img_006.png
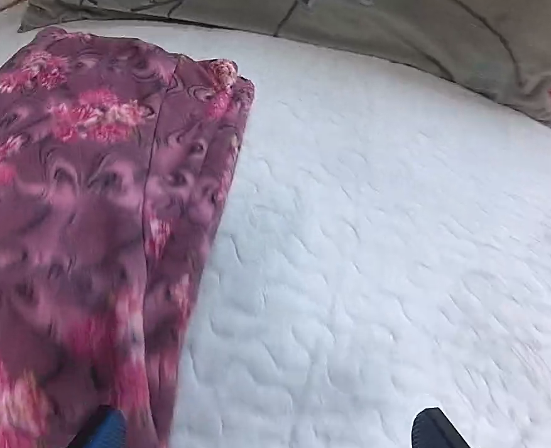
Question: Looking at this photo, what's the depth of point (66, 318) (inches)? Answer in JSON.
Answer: {"value_in": 5.3}

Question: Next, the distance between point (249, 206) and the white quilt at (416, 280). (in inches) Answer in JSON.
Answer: {"value_in": 4.1}

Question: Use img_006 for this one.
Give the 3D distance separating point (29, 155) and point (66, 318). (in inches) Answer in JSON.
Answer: {"value_in": 3.9}

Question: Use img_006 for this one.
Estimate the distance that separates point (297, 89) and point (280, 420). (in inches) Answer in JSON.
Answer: {"value_in": 9.6}

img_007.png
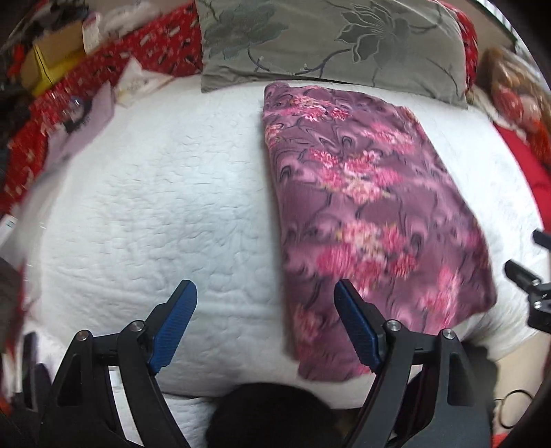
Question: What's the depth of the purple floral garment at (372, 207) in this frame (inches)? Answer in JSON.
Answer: {"value_in": 5.6}

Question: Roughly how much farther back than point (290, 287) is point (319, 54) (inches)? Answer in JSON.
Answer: {"value_in": 5.8}

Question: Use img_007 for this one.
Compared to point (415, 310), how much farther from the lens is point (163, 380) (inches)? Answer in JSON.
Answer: {"value_in": 1.4}

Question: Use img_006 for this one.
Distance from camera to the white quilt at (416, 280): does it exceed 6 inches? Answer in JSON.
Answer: {"value": true}

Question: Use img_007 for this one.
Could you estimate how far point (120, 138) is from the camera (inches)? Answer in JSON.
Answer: {"value_in": 11.6}

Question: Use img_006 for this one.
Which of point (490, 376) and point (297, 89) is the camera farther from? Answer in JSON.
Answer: {"value": "point (297, 89)"}

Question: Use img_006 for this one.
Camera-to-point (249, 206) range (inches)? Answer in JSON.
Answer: {"value_in": 8.8}

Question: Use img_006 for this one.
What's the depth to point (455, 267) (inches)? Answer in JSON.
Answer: {"value_in": 8.6}

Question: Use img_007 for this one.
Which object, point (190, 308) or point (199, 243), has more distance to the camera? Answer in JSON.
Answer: {"value": "point (199, 243)"}

